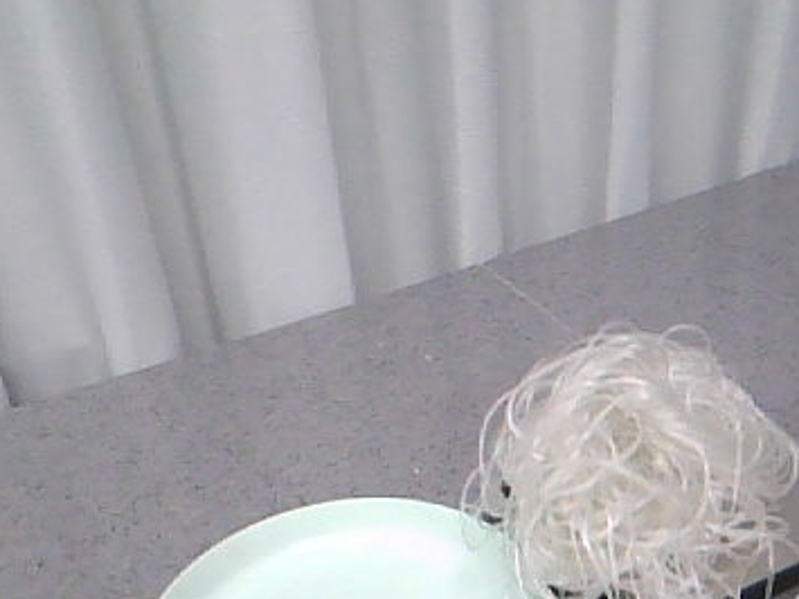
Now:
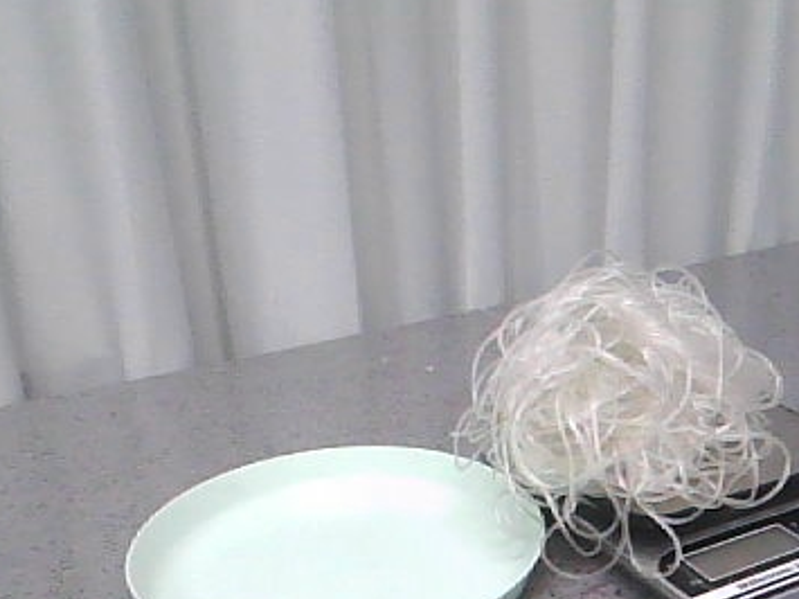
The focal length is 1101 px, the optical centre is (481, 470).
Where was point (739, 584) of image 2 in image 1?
out of view
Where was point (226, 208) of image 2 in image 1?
[204, 183]
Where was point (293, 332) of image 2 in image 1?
[283, 307]
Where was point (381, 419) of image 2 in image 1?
[381, 434]
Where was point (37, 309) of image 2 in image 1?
[13, 309]
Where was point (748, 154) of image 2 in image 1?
[761, 70]
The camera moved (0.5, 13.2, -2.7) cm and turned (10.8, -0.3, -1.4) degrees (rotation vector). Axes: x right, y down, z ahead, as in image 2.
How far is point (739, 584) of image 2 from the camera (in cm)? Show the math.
Same point in image 1: out of view, so can't triangulate
Depth by eye ≈ 44.3 cm
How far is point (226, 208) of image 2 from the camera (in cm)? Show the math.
Same point in image 1: (204, 183)
Lens distortion: small
With the camera's turn undone = (204, 183) rotated by (-10.8, 0.3, 1.4) degrees = (223, 391)
Shift in y = 391 − 208 = 183 px
Pixels from centre = 391 − 470 = -79 px
Depth = (focal length × move down − pixels from centre × move ahead) / shift = (1101 × 13.2 − (-79) × (-2.7)) / 183 = (14533.2 − 213.3) / 183 = 14319.9 / 183 = 78.3 cm
